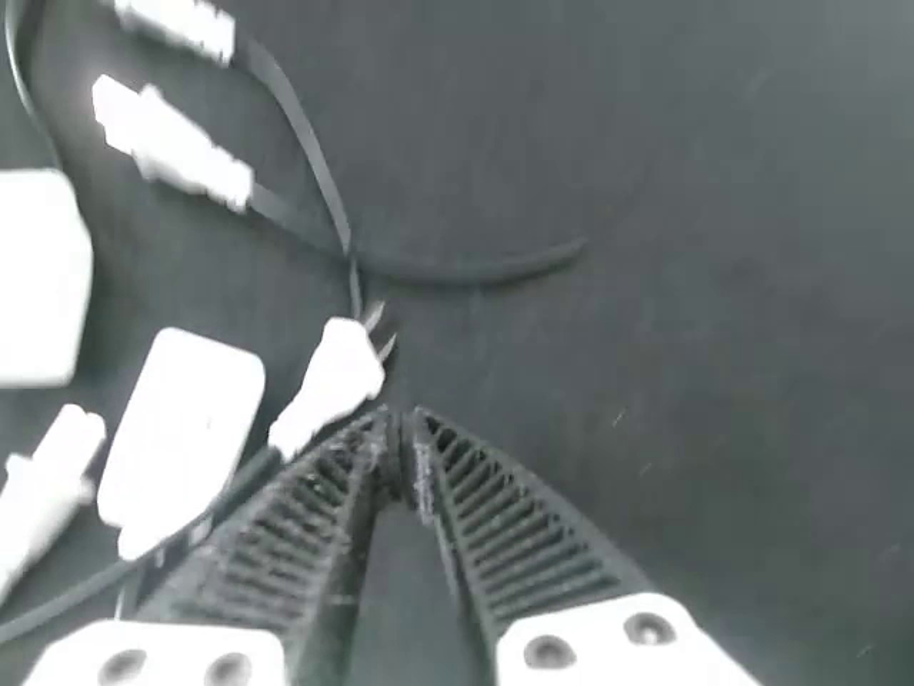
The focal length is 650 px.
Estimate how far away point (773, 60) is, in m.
0.313
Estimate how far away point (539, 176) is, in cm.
25.5
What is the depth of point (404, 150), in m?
0.244
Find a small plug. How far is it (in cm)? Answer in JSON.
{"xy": [332, 380], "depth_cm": 19.4}
